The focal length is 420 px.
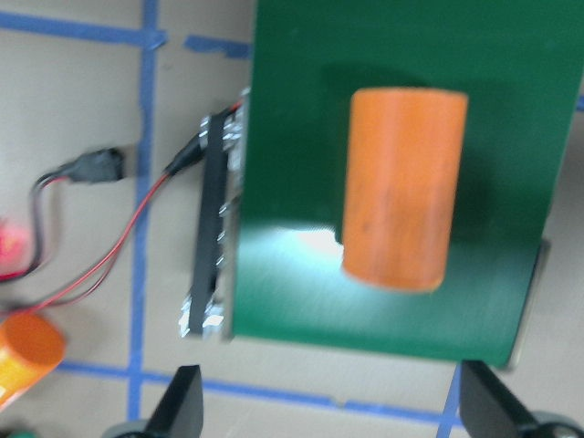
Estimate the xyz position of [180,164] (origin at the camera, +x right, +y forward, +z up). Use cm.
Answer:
(-7.7, 28.2, 3.6)

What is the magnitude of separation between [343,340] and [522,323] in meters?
0.099

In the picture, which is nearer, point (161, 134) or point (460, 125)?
point (460, 125)

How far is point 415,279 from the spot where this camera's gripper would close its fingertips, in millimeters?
64

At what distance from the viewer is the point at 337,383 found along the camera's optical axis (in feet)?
1.063

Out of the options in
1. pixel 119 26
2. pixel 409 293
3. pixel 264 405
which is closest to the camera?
pixel 409 293

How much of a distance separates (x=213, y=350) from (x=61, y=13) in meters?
0.250

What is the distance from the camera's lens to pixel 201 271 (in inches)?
10.38

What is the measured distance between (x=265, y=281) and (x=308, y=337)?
0.041 meters

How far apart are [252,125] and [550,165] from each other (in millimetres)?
150

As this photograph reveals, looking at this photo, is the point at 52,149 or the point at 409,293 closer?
the point at 409,293

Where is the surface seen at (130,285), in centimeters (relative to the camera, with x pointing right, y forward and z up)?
(-12.1, 30.8, -4.9)

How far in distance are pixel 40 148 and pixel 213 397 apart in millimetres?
221

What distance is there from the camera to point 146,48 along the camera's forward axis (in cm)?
26.6

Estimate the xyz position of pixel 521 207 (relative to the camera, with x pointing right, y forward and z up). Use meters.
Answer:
(0.115, 0.216, 0.005)

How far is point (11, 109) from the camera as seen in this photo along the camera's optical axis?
27.6 cm

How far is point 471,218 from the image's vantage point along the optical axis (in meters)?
0.219

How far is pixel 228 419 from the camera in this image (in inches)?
13.18

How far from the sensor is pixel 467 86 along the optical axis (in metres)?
0.203

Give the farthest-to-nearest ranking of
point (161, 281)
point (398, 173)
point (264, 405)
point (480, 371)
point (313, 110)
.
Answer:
point (264, 405) → point (161, 281) → point (313, 110) → point (398, 173) → point (480, 371)

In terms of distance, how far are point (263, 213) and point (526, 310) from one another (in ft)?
0.501

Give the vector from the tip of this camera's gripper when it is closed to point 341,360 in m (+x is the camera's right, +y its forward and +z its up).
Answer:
(0.023, 0.159, -0.049)

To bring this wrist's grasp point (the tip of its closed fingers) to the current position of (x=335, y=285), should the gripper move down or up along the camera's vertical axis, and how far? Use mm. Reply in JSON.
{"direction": "up", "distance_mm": 22}

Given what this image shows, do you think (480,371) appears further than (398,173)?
No

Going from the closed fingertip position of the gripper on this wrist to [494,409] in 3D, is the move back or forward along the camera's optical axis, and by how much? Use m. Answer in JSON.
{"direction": "back", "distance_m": 0.041}

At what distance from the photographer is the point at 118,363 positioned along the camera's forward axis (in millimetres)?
328

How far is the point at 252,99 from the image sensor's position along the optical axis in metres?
0.210
